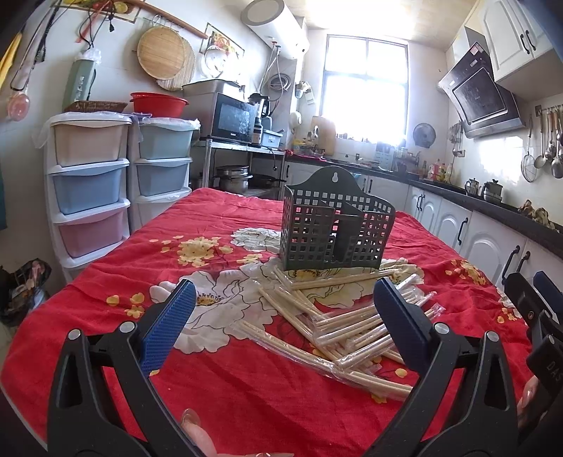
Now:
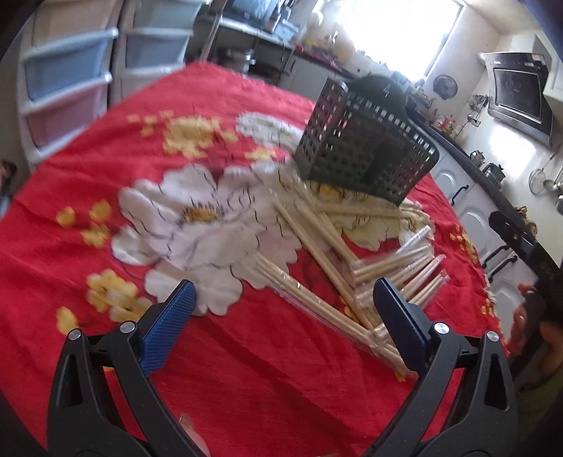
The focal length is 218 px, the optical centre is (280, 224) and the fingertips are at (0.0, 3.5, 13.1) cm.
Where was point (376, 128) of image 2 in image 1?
[326, 212]
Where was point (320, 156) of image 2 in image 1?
[290, 249]
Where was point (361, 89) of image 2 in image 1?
[312, 186]
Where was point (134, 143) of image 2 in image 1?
[157, 259]
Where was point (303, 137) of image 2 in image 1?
[281, 238]
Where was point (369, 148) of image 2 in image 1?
[328, 230]
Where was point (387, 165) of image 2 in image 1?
[350, 237]
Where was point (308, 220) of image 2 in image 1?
[282, 296]
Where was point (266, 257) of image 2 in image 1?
[248, 321]
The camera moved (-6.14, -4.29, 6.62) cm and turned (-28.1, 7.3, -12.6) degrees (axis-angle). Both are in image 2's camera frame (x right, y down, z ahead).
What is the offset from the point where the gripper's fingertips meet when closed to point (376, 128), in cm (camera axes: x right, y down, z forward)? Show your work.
In image 1: (326, 212)
Lens distortion: too large to triangulate
Estimated depth ≈ 20.6 cm
Right of the camera ≈ 10.5 cm
Down from the camera ≈ -10.6 cm
Offset = (right, down, depth) - fingertips = (10.5, -10.6, 20.6) - (0.0, 3.5, 13.1) = (10.5, -14.1, 7.5) cm
If I closed now, would that point be between the fingertips? no
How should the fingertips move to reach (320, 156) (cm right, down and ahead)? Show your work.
In image 1: (290, 249)
Lens distortion: small
Without the rotation = (290, 249) rotated by (28.1, -7.3, 12.6) degrees = (268, 137)
Parallax in x = 268 - 320 = -52 px
Pixels from centre = 268 - 280 = -12 px
Depth = (focal length * move right - pixels from centre * move ahead) / parallax = (218 * (-6.14) - (-12) * 6.62) / (-52) = (-1338.52 - (-79.44)) / (-52) = -1259.08 / (-52) = 24.2 cm
Right of the camera ≈ 4.6 cm
Down from the camera ≈ -7.9 cm
Offset = (right, down, depth) - fingertips = (4.6, -7.9, 24.2) - (0.0, 3.5, 13.1) = (4.6, -11.4, 11.1) cm
If I closed now, would that point be between the fingertips? no
